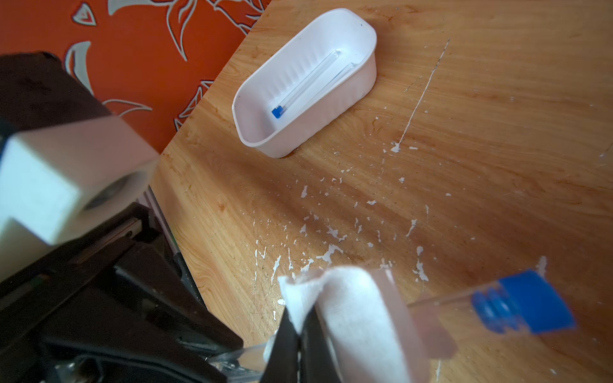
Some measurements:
i need the depth for the spot at pixel (399,101)
Measure in cm.
31.1
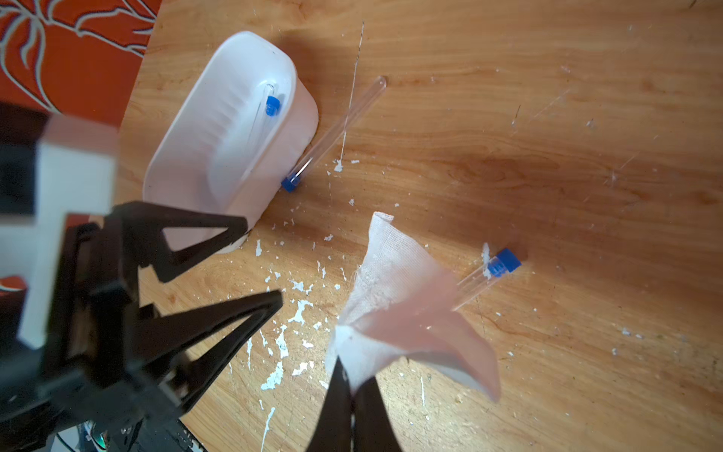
i need the depth for the spot at pixel (520,402)
Measure in cm.
18.7
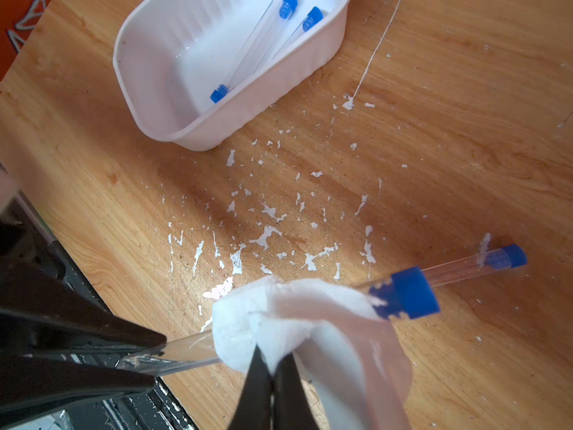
i need the depth for the spot at pixel (196,266)
Measure in cm.
27.1
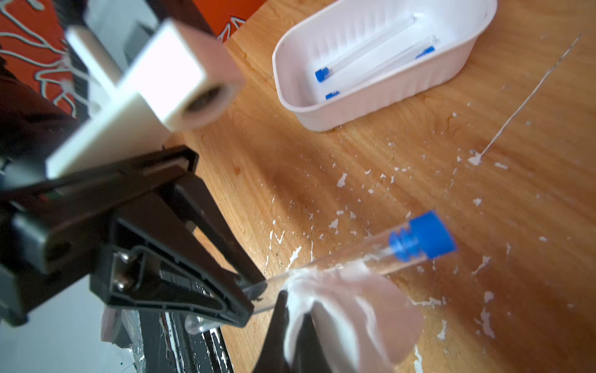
i need the depth for the spot at pixel (391,203)
Measure in cm.
23.9
